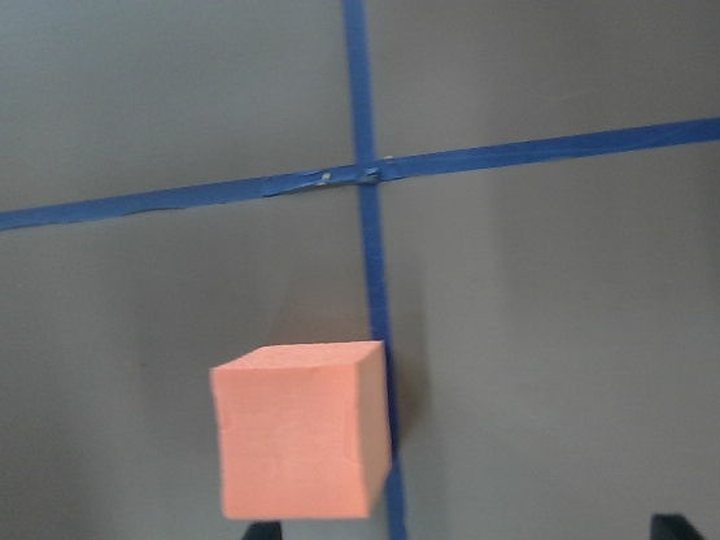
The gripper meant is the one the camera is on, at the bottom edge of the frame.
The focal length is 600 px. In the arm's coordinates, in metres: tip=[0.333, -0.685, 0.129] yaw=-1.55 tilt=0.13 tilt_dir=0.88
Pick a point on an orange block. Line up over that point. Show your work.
Orange block: pixel (301, 408)
Going straight down, the gripper lands at: (471, 427)
Offset right in the image ≈ -0.065 m
Offset up in the image ≈ 0.020 m
Image right, in the arm's axes = (cos(yaw), sin(yaw)) = (cos(-1.55), sin(-1.55)) = (0.021, -1.000)
Image up, in the arm's axes = (-sin(yaw), cos(yaw)) = (1.000, 0.021)
Move = offset right × image right + offset up × image up = -0.065 × (0.021, -1.000) + 0.020 × (1.000, 0.021) = (0.019, 0.065) m
New position = tip + move = (0.333, -0.685) + (0.019, 0.065) = (0.352, -0.620) m
Distance to move = √(0.019² + 0.065²) = 0.068 m
Lined up already (within 0.02 m)? 0.068 ≥ 0.02, so no
